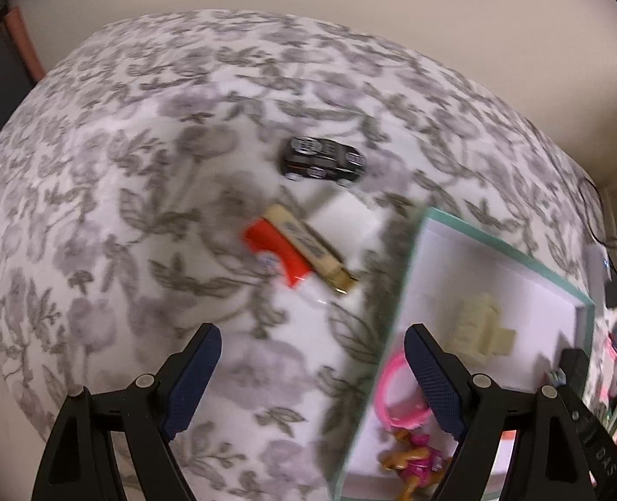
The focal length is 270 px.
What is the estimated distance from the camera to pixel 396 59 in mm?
299

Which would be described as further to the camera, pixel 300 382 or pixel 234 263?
pixel 234 263

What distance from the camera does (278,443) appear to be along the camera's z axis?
0.15 m

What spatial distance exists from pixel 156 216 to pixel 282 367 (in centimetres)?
15.9

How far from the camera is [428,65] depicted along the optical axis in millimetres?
305

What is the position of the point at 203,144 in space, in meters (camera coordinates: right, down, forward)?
(-0.099, -0.101, 0.224)

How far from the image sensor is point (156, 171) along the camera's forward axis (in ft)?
0.69

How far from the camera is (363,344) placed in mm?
183

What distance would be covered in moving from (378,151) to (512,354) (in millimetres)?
237

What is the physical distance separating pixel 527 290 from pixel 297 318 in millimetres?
234

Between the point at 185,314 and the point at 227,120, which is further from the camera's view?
the point at 227,120

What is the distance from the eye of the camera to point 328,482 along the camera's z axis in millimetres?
144

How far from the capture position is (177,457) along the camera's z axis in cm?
13.9

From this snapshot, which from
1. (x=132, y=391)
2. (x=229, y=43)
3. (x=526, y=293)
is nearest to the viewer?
(x=132, y=391)

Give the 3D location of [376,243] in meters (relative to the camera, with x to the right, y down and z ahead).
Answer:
(0.054, -0.005, 0.208)

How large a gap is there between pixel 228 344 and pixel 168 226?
0.348ft

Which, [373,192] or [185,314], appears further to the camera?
[373,192]

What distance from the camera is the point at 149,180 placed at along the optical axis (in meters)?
0.21

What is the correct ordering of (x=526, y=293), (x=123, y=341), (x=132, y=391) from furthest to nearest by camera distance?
(x=526, y=293) > (x=123, y=341) > (x=132, y=391)

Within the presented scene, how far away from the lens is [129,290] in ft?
0.58

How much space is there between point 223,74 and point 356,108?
0.548ft

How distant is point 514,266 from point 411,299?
0.404ft

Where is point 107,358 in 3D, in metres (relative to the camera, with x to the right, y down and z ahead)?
(-0.164, 0.086, 0.157)
